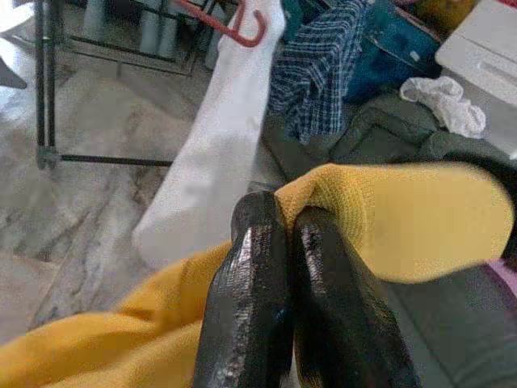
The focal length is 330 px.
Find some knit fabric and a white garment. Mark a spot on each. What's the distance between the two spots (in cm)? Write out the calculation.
Knit fabric: at (313, 72), depth ≈ 48.8 cm
White garment: at (440, 94), depth ≈ 83.3 cm
Offset in the image plane ≈ 38.9 cm
Depth offset = 83.3 - 48.8 = 34.5 cm
Total distance = √(offset in the image plane² + depth offset²) = √(38.9² + 34.5²) = 52.0 cm
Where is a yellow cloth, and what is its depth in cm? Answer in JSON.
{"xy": [422, 222], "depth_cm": 10.9}
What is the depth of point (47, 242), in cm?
79.2
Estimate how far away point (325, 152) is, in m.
1.07
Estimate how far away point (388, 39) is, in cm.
89.1
